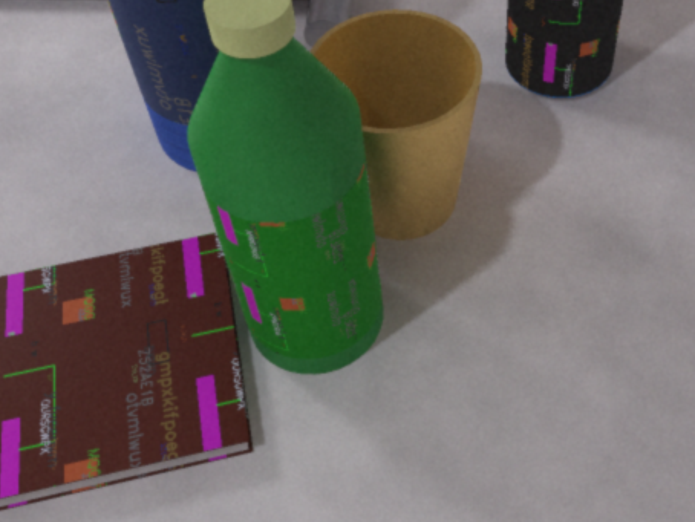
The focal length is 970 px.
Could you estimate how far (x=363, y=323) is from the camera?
1.508ft

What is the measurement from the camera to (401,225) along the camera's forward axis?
19.85 inches

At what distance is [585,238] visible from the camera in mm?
507

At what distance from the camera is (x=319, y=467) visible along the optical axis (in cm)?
44.7

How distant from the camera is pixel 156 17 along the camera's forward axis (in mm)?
466

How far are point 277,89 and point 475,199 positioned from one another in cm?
20.8

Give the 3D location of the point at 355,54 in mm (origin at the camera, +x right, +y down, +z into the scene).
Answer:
(4, -106, 492)

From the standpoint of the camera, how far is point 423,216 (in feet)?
1.639

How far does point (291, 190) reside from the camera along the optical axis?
1.194ft

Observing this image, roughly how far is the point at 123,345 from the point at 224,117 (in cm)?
17.0

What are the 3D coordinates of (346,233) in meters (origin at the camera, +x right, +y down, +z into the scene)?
(0.000, -0.011, 0.401)

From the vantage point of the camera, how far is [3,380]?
477mm

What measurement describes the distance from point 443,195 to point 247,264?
5.03 inches
